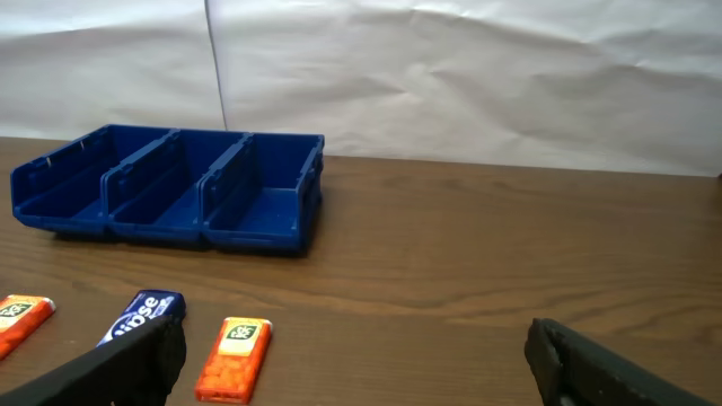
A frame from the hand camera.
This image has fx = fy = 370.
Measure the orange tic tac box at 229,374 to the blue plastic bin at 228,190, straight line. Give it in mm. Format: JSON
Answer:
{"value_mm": 210}
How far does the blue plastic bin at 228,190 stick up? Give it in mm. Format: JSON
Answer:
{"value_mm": 82}
